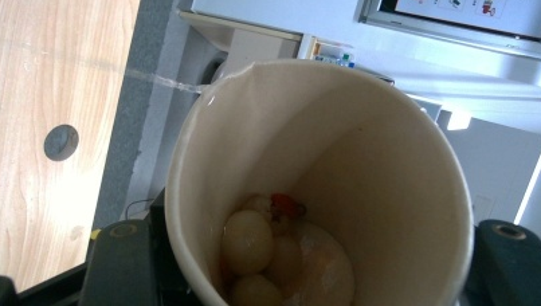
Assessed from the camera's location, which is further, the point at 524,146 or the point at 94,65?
the point at 524,146

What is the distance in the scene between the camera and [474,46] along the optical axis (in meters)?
1.255

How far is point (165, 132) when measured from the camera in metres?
1.724

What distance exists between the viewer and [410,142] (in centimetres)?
8.8

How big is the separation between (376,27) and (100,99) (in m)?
1.272

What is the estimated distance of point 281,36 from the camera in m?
1.428

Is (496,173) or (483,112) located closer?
(483,112)

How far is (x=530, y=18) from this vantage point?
121.7 cm

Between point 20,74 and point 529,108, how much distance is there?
6.895 ft

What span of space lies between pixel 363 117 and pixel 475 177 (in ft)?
7.789

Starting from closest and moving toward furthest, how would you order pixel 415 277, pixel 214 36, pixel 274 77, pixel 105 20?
pixel 415 277 < pixel 274 77 < pixel 105 20 < pixel 214 36

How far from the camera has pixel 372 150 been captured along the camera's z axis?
0.340ft

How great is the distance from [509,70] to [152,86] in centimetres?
164.7

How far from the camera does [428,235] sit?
3.07 inches

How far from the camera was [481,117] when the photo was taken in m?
1.947

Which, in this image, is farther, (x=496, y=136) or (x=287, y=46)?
(x=496, y=136)

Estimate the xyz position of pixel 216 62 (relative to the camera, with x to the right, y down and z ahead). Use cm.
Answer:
(-38.7, -65.3, 210.7)

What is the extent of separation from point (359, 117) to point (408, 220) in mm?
38

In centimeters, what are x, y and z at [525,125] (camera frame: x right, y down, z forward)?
(163.9, -17.7, 185.4)

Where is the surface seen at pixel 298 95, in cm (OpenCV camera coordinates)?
(1.0, -2.1, 10.6)

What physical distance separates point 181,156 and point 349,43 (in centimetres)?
144.0

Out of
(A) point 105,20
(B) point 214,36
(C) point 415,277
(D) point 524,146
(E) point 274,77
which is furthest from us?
(D) point 524,146

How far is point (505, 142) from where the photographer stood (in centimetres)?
194.3
